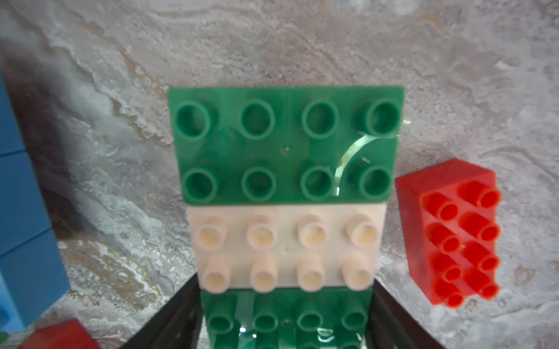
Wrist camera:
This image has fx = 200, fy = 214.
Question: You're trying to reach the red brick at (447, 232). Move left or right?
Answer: Right

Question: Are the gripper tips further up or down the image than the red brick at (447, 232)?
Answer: Down

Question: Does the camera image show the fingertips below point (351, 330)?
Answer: No

